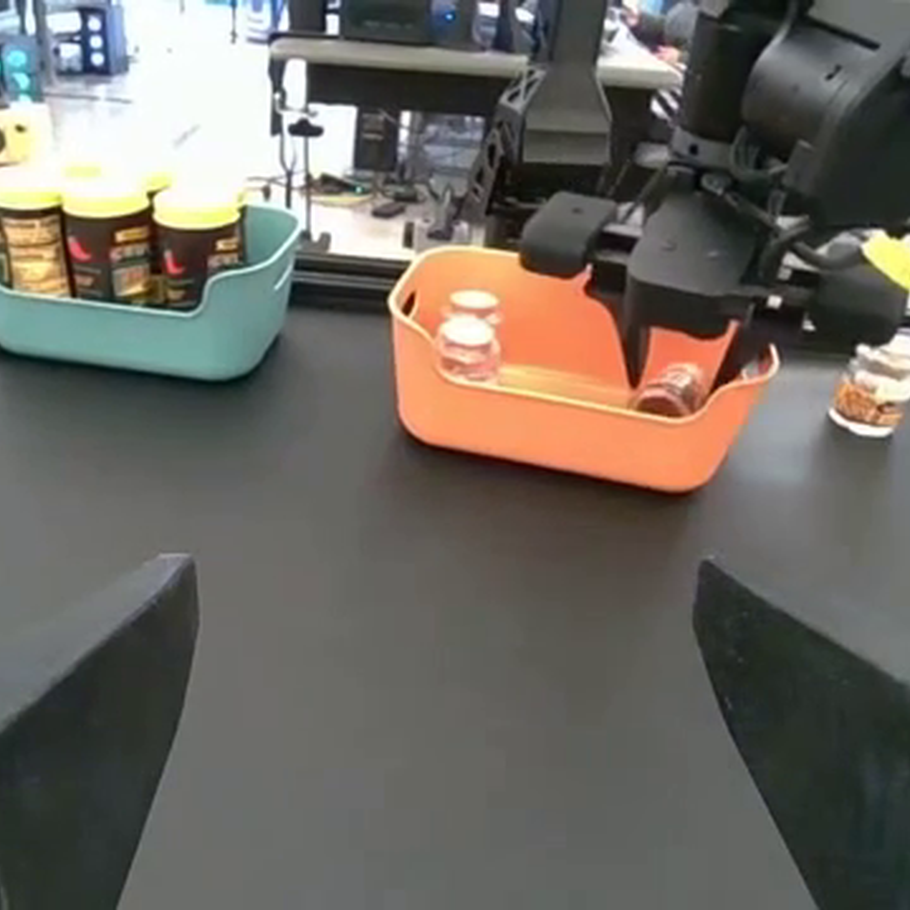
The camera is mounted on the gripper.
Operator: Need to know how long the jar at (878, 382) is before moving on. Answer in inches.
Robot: It's 2.5 in long.
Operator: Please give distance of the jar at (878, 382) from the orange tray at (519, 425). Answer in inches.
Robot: I'd say 9.8 in.
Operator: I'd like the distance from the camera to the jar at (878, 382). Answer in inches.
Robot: It's about 20.2 in away.
